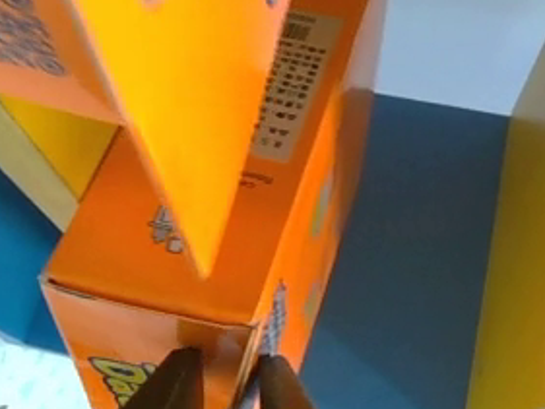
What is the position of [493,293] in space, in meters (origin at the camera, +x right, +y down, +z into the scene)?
(0.116, 0.047, 0.394)

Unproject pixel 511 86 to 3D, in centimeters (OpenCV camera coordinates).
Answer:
(13.8, -6.8, 44.2)

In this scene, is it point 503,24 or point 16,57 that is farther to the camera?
point 503,24

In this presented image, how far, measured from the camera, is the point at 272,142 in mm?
150

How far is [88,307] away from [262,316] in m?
0.03

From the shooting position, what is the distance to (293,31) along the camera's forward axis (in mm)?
167

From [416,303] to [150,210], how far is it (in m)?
0.31

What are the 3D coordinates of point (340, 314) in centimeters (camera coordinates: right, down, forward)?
(3.9, 6.4, 43.4)

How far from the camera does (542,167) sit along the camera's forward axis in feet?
1.07

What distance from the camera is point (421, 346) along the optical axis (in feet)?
1.38

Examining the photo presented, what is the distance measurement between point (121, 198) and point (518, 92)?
13.97 inches

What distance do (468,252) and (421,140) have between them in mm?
75

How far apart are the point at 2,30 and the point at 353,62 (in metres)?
0.11

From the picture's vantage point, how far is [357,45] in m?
0.17

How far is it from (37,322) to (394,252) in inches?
8.37

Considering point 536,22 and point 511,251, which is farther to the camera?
point 536,22

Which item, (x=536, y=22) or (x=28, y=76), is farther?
(x=536, y=22)

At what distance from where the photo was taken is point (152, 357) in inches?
5.71

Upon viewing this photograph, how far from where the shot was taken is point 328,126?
16.5 cm

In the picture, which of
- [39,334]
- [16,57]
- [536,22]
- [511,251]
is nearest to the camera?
[16,57]

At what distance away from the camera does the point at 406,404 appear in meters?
0.41

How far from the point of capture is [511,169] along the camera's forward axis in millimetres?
416

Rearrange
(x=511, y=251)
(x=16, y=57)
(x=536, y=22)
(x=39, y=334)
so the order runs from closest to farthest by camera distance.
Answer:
1. (x=16, y=57)
2. (x=511, y=251)
3. (x=536, y=22)
4. (x=39, y=334)
